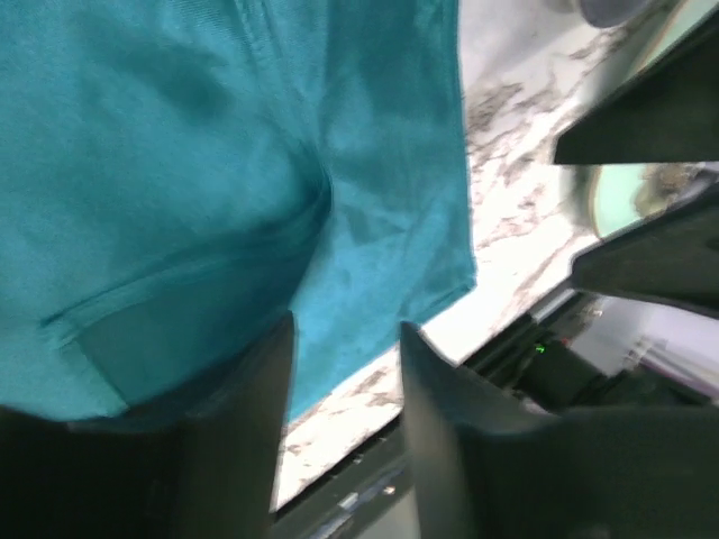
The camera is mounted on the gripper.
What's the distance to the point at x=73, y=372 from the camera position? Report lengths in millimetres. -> 164 millimetres
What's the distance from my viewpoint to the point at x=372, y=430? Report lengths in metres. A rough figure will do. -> 0.33 metres
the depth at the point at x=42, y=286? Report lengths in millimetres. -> 143 millimetres
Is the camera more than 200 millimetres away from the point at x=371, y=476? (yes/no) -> yes
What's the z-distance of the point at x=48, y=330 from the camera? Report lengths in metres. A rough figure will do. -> 0.15 metres
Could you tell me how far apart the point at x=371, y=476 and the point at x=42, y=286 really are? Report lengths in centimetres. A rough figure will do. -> 31 centimetres
